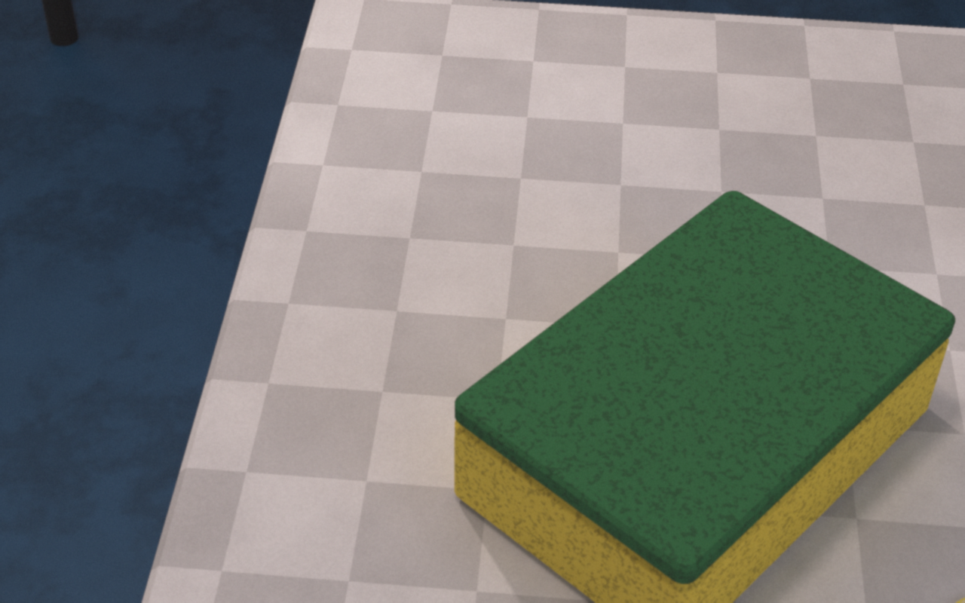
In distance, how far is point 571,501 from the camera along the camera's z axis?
0.328 metres

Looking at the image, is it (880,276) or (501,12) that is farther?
(501,12)

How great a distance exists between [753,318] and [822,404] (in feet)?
0.095

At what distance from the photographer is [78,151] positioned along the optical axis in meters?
1.441

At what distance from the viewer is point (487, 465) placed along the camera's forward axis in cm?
34.6

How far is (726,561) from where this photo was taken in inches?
12.81

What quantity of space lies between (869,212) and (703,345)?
108 mm

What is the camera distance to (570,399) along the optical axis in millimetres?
344

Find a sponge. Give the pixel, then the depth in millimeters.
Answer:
(698, 408), 343 millimeters

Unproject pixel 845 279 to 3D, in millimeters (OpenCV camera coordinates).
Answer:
(86, -5, 373)

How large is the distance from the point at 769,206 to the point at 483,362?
10.1cm

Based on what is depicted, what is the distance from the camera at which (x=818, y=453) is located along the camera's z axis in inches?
13.20

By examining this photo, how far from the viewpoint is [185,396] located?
1228mm

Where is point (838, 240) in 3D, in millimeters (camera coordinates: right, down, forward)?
(98, -17, 432)

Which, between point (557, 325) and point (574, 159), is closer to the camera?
point (557, 325)

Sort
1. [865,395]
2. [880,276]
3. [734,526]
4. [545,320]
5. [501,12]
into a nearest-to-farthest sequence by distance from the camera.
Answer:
[734,526] < [865,395] < [880,276] < [545,320] < [501,12]

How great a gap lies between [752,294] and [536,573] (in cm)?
8.3

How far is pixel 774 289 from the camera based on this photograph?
14.56 inches
